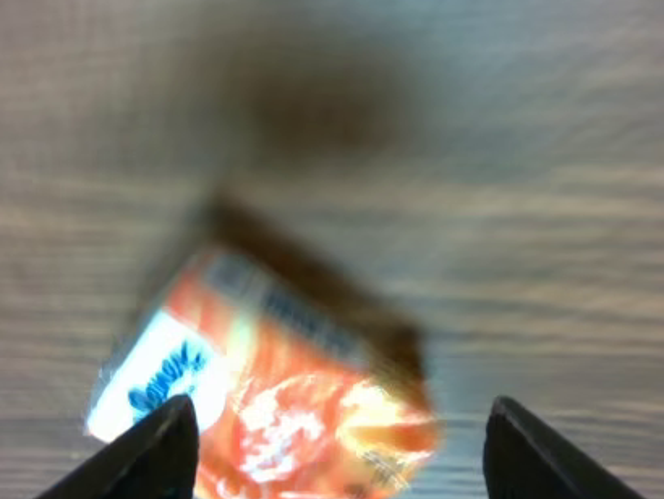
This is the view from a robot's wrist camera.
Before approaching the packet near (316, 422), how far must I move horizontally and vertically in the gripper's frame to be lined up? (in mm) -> left by 5; down by 20
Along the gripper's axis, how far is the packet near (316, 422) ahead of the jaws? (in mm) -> 22
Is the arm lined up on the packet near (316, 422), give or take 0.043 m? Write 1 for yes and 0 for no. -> 1
